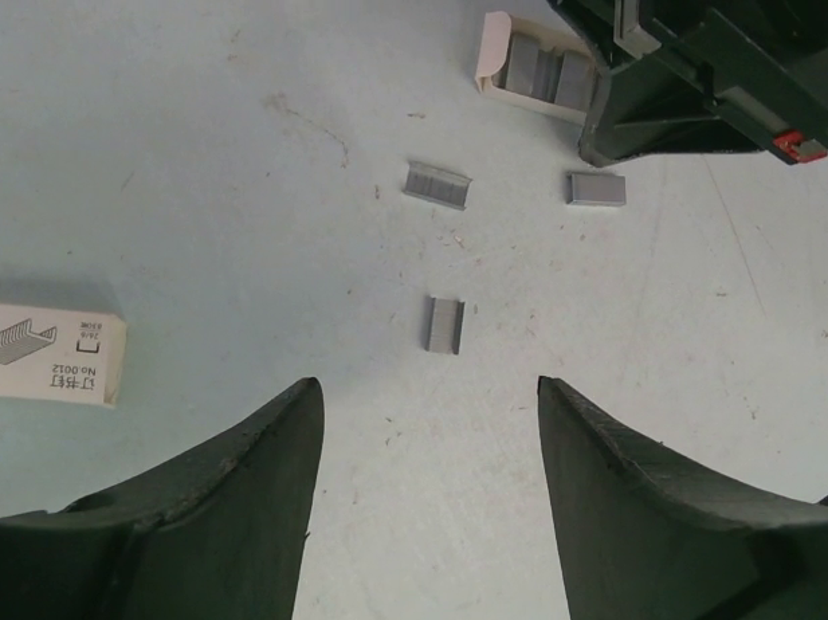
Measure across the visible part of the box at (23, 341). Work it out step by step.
Physical size ~ 3.0 cm
Opposite edges: (19, 397), (27, 306)
Size in the image = sqrt((27 - 19)**2 + (397 - 306)**2) = 91 px
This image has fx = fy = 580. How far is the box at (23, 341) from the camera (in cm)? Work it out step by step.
Distance from the camera = focal length * physical size / size in the image = 580 * 3.0 / 91 = 19.1 cm
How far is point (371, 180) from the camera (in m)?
0.235
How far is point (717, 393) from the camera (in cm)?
26.9
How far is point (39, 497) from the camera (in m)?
0.202
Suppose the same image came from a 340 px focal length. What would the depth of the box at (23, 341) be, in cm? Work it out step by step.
Distance from the camera = focal length * physical size / size in the image = 340 * 3.0 / 91 = 11.2 cm
